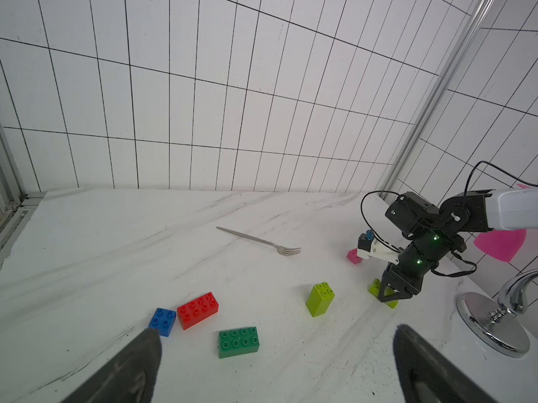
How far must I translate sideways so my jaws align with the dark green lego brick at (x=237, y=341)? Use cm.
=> Left: 5.3 cm
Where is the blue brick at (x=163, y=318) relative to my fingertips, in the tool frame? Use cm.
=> Left: 17.2 cm, down: 23.4 cm, forward: 19.3 cm
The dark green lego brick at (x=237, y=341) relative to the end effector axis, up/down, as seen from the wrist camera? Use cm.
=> Down: 26.2 cm
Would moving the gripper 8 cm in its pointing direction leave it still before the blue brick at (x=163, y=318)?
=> Yes
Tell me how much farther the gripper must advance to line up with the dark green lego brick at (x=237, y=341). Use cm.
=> 17.5 cm
